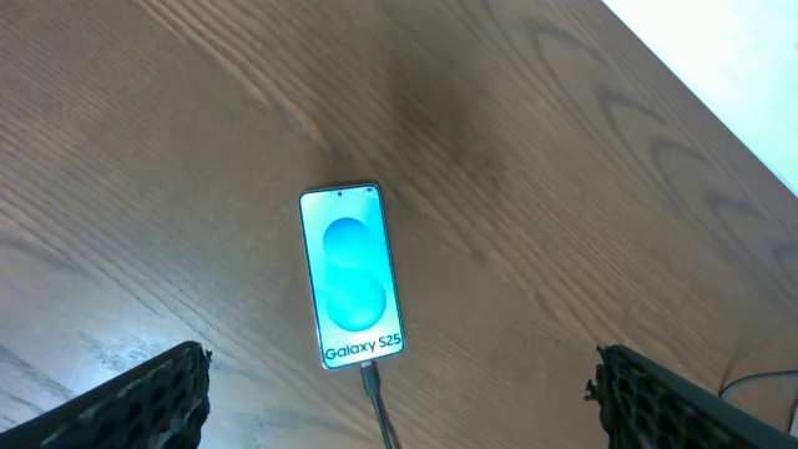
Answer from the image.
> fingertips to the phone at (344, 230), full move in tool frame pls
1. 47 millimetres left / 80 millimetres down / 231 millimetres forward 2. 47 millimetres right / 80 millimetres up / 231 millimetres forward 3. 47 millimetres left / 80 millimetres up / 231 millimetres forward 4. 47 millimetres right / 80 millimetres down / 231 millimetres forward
1. 47 millimetres left / 80 millimetres down / 231 millimetres forward
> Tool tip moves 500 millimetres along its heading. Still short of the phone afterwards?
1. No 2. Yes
1. No
